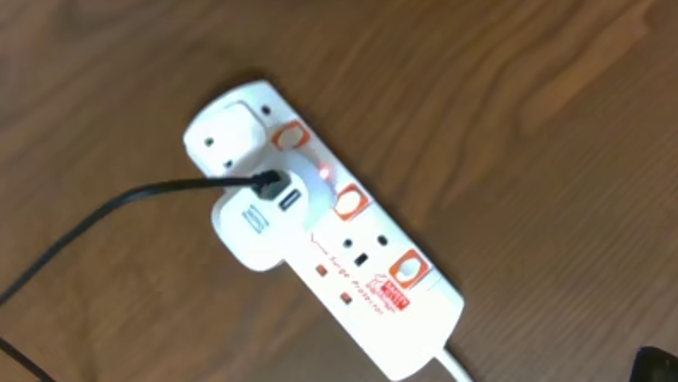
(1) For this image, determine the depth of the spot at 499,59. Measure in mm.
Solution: I'd say 367 millimetres.
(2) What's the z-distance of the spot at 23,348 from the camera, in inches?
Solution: Estimated at 14.8 inches.
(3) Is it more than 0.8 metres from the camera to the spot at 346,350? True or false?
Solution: False.
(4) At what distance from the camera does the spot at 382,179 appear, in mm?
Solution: 365 millimetres from the camera.
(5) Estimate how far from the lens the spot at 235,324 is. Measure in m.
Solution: Roughly 0.364 metres from the viewpoint.
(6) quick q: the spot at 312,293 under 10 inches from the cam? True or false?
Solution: False.
